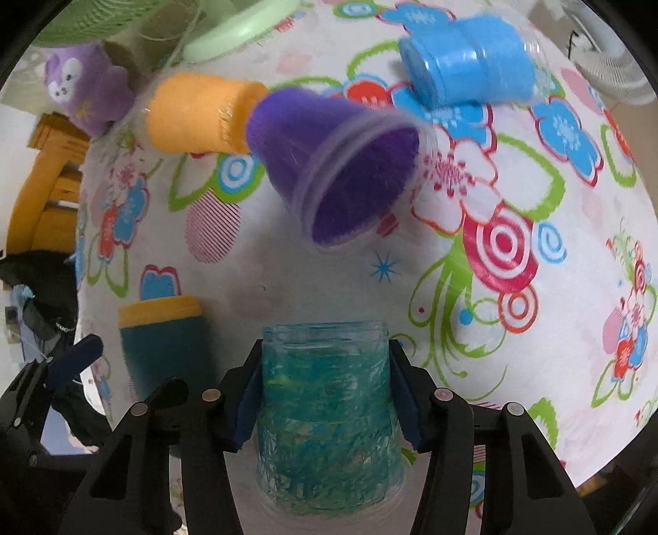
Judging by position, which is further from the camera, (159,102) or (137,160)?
(137,160)

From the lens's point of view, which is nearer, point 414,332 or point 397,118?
point 397,118

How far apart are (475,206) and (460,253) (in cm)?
3.0

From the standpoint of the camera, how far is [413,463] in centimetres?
12.9

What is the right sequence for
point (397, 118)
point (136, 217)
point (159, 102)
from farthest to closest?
point (136, 217) > point (159, 102) > point (397, 118)

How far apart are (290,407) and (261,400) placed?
0.017 m

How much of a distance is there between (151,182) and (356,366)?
9.79 inches

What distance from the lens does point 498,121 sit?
11.8 centimetres

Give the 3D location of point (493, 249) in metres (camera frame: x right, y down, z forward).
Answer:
(0.096, -0.018, 0.122)

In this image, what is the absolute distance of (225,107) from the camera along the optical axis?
114 mm

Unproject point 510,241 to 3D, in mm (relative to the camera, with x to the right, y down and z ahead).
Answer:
(108, -23, 119)

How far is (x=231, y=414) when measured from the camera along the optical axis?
69mm

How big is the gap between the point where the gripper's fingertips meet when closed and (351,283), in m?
0.040

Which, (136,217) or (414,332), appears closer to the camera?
(414,332)

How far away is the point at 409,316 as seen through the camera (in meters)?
0.134

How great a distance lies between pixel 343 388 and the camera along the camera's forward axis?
0.268ft

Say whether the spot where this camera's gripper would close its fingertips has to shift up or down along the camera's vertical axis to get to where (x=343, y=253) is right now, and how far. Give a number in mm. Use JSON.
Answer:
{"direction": "up", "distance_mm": 53}

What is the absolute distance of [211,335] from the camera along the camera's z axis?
0.166 m

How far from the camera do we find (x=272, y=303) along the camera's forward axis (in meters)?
0.154

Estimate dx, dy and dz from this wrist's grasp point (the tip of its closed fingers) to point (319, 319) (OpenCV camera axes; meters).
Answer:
(-0.005, -0.014, 0.017)

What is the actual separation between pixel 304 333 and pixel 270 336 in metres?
0.014

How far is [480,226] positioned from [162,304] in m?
0.188

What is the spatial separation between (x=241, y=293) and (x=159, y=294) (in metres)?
0.090

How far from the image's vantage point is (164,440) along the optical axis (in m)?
0.062

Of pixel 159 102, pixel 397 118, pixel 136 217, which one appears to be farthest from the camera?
pixel 136 217

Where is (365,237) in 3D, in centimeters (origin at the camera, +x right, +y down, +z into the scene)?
(2.2, -2.5, 14.1)

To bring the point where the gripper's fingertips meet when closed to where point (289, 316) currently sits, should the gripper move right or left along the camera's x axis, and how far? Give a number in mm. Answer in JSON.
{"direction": "left", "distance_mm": 24}
